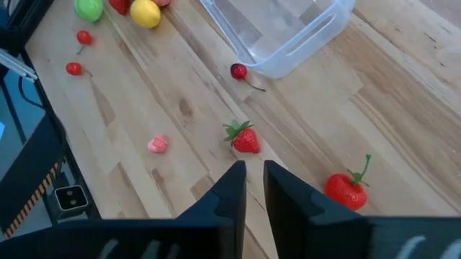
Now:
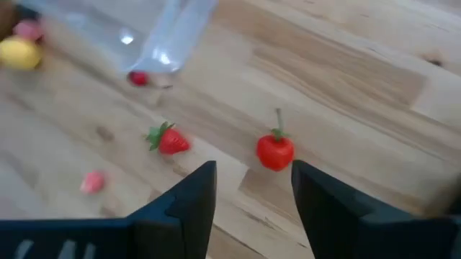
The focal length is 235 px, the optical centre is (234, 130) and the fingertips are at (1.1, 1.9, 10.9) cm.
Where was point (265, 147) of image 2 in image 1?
[338, 185]
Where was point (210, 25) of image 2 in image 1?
[328, 50]
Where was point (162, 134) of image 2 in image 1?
[241, 130]
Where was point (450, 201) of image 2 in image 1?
out of view
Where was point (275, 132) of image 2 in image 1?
[356, 176]
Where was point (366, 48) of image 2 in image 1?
out of view
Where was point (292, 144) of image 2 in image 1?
[365, 193]
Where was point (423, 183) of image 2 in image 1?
out of view
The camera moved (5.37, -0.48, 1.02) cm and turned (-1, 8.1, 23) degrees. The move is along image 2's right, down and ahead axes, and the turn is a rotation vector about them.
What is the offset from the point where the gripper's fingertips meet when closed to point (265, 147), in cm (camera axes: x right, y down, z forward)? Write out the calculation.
In image 1: (338, 185)
Lens distortion: small
Without the rotation = (338, 185) rotated by (1, -8.1, -23) degrees = (312, 142)
Disparity in x = 312 − 265 = 47 px
Pixels from centre = 312 − 234 = 78 px
Depth = (focal length × move right − pixels from centre × move ahead) ÷ disparity = (235 × 5.37 − 78 × 1.02) ÷ 47 = (1261.95 − 79.56) ÷ 47 = 1182.39 ÷ 47 = 25.2 cm
Right of the camera = (x − centre x) × depth ÷ focal length = (265 − 234) × 25.2 ÷ 235 = 3.3 cm
Down from the camera = (y − centre y) × depth ÷ focal length = (147 − 130) × 25.2 ÷ 235 = 1.8 cm
Offset = (right, down, depth) − fingertips = (3.3, 1.8, 25.2) − (1.1, 1.9, 10.9) = (2.2, -0.1, 14.3) cm
Between the fingers? no
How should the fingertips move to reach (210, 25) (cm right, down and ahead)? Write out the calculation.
In image 1: (328, 50)
Lens distortion: small
Without the rotation = (328, 50) rotated by (1, -8.1, -23) degrees = (255, 25)
Disparity in x = 255 − 210 = 45 px
Pixels from centre = 255 − 234 = 21 px
Depth = (focal length × move right − pixels from centre × move ahead) ÷ disparity = (235 × 5.37 − 21 × 1.02) ÷ 45 = (1261.95 − 21.42) ÷ 45 = 1240.53 ÷ 45 = 27.6 cm
Right of the camera ≈ -2.8 cm
Down from the camera ≈ -12.5 cm
Offset = (right, down, depth) − fingertips = (-2.8, -12.5, 27.6) − (1.1, 1.9, 10.9) = (-3.9, -14.4, 16.7) cm
Between the fingers? no
